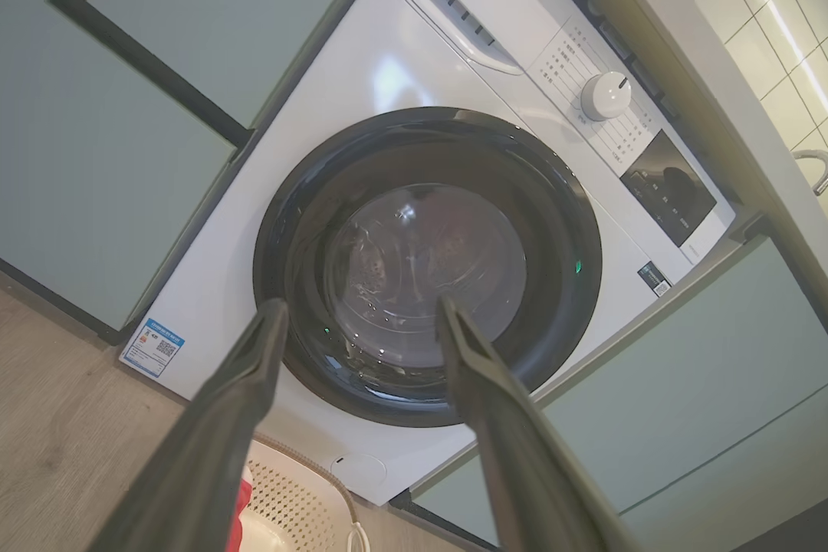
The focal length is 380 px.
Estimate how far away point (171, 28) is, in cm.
43.1
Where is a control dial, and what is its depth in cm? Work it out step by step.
Location: (606, 96)
Opposite edges: (580, 103), (631, 89)
Apparent size = sqrt((631 - 580)^2 + (103 - 89)^2) = 53 px
Actual size ≈ 6.4 cm
Distance = focal length * actual size / apparent size = 380 * 6.4 / 53 = 45.9 cm
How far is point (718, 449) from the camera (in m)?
0.715
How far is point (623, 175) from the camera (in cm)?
48.3
